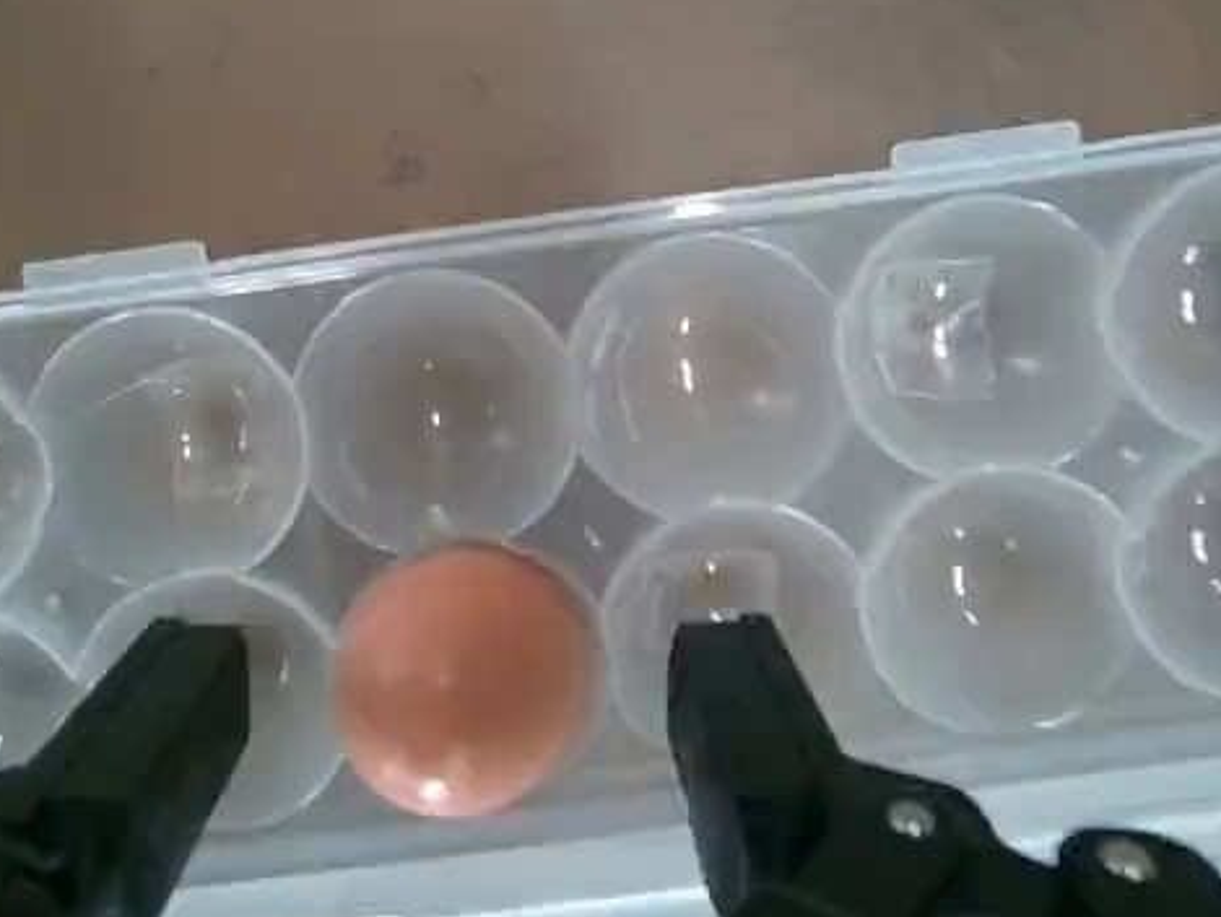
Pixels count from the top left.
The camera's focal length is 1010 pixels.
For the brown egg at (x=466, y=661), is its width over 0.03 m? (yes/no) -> yes
